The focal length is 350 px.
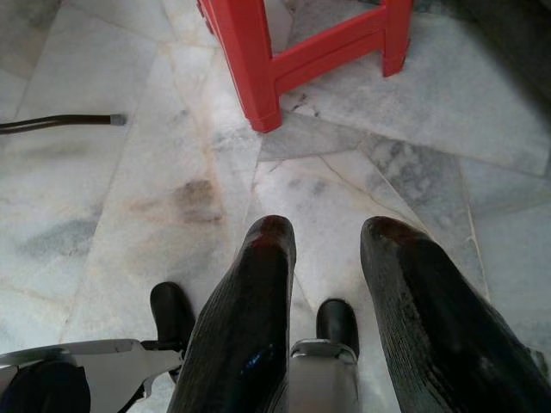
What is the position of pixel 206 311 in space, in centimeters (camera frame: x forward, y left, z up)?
(6.5, 1.3, -2.1)

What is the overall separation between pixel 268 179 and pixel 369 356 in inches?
14.83

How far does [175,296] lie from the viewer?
650 mm

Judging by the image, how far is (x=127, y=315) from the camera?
0.687 metres

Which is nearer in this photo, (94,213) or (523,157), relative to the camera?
(523,157)

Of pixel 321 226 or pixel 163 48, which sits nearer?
pixel 321 226

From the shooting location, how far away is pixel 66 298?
0.717 m

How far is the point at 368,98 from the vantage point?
69.6cm

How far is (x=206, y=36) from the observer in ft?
2.582

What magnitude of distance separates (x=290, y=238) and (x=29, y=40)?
111.5cm

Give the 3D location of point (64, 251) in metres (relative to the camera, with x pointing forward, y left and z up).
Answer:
(0.741, 0.450, -0.113)

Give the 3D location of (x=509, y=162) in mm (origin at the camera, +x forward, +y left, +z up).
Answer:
(638, -433, 68)

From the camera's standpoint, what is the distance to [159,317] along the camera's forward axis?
633mm

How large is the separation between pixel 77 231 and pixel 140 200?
155 mm

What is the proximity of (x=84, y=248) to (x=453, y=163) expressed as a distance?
2.499ft

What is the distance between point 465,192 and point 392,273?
656mm

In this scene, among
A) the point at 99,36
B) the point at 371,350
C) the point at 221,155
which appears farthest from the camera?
the point at 99,36

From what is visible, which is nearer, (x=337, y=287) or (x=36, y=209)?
(x=337, y=287)

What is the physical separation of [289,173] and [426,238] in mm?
621

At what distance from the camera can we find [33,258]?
29.57 inches

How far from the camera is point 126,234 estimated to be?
723 millimetres

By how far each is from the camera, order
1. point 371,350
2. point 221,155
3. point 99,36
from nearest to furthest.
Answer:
1. point 371,350
2. point 221,155
3. point 99,36

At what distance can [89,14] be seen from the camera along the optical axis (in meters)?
0.881
